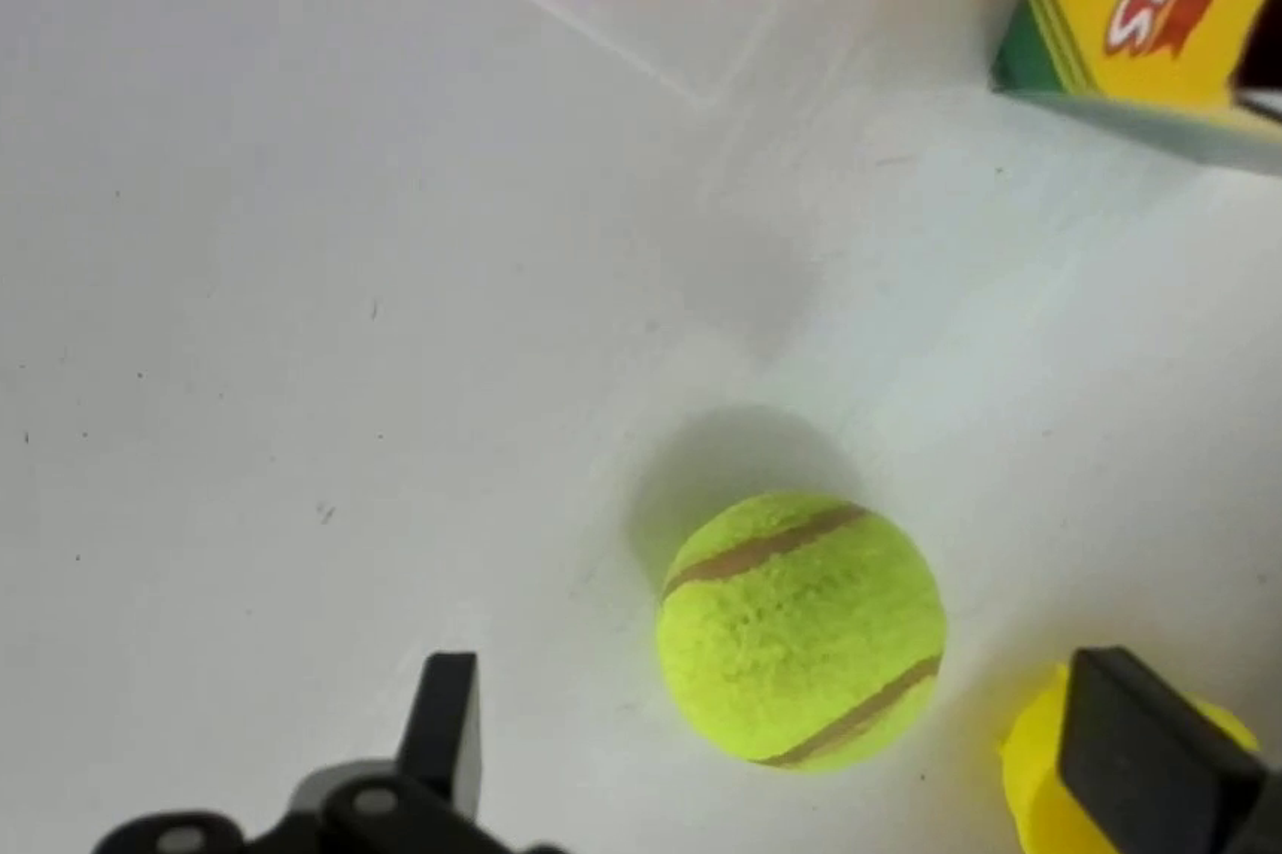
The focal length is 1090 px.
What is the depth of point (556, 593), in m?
0.280
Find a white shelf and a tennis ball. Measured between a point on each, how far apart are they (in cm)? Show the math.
White shelf: at (133, 374), depth ≈ 25.0 cm
Tennis ball: at (802, 634), depth ≈ 22.8 cm
Gap in the image plane ≈ 15.9 cm
Depth gap = 25.0 − 22.8 = 2.2 cm
Straight-line distance = √(gap in the image plane² + depth gap²) = √(15.9² + 2.2²) = 16.1 cm
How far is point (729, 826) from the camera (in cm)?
31.6
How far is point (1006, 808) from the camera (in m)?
0.316
